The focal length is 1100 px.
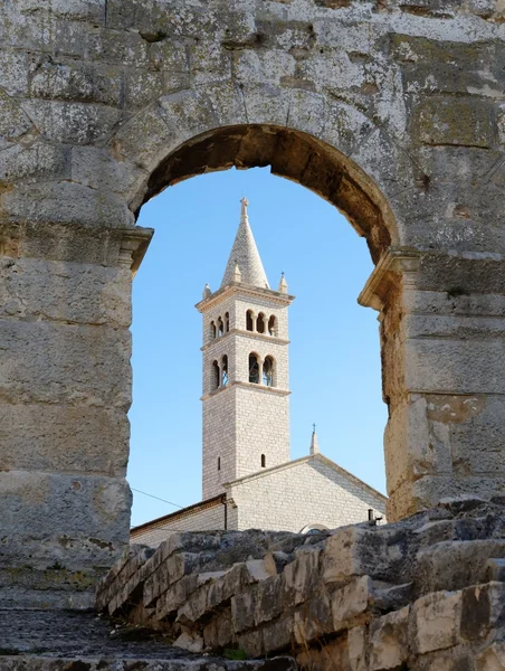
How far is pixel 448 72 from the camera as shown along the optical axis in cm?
797

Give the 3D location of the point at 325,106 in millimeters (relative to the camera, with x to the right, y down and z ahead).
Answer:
(513, -1601, 7719)

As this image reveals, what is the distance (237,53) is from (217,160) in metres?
0.77

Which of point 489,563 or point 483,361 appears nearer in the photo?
point 489,563

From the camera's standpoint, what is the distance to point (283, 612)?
3.84 m

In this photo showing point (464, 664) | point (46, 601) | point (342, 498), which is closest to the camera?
point (464, 664)

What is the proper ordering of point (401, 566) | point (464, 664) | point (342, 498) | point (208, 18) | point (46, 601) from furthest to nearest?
point (342, 498) → point (208, 18) → point (46, 601) → point (401, 566) → point (464, 664)

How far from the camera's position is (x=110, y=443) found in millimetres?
6707

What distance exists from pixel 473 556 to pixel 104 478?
3.85 metres

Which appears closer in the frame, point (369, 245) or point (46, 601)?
point (46, 601)

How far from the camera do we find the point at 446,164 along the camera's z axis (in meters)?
7.74

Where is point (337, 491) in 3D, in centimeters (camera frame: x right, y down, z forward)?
(351, 641, 4528)

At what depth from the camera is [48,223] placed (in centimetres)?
706

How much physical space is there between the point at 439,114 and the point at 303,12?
1.22m

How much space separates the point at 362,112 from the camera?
7750 mm

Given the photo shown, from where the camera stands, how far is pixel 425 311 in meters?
7.34

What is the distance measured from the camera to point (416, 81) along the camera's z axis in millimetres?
7906

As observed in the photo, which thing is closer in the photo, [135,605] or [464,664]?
[464,664]

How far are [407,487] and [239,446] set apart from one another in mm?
54900

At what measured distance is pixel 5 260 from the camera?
23.0 feet

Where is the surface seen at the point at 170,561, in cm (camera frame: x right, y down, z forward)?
(-35, 98, 475)

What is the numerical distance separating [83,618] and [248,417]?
5858 cm

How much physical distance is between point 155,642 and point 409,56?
16.2 ft
